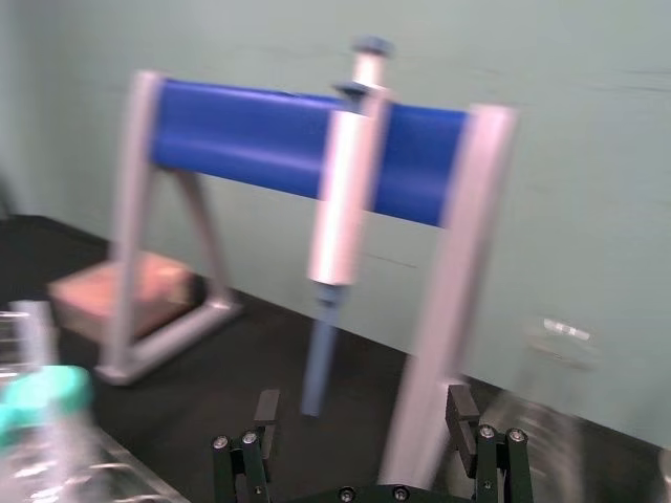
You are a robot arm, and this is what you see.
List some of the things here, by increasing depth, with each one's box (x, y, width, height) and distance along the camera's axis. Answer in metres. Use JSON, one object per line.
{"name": "clear glass flask", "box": [447, 319, 151, 184], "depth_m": 0.229}
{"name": "pink box", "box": [48, 253, 145, 90], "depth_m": 0.429}

